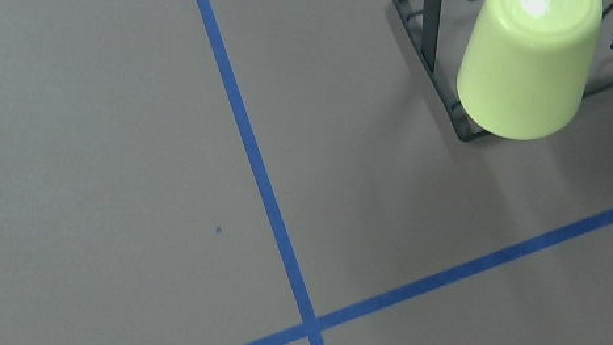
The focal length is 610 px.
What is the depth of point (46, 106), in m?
0.495
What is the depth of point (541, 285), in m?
0.438
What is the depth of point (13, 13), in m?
0.512
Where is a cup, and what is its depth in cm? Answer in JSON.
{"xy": [530, 49], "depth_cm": 30.0}
